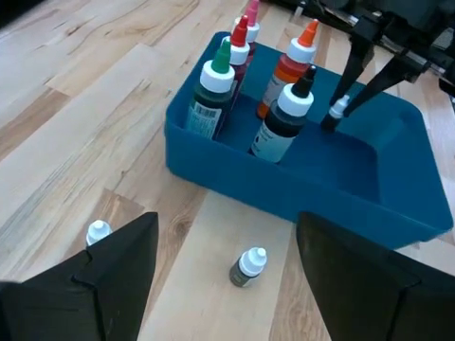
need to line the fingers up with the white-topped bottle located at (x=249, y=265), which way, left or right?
right
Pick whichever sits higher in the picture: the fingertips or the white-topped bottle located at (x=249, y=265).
the fingertips
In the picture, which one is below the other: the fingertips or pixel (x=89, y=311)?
pixel (x=89, y=311)
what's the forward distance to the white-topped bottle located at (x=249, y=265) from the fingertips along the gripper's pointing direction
0.09 metres
